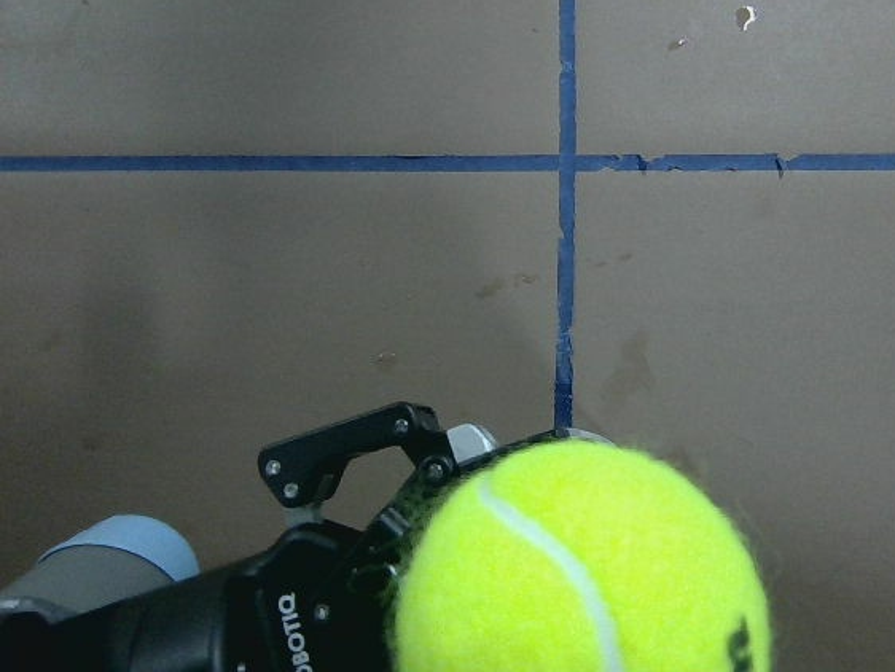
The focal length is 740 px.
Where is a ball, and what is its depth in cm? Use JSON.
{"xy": [575, 556], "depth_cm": 14.4}
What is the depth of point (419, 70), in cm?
46.6
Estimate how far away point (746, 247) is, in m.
0.44
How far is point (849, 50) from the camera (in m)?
0.45
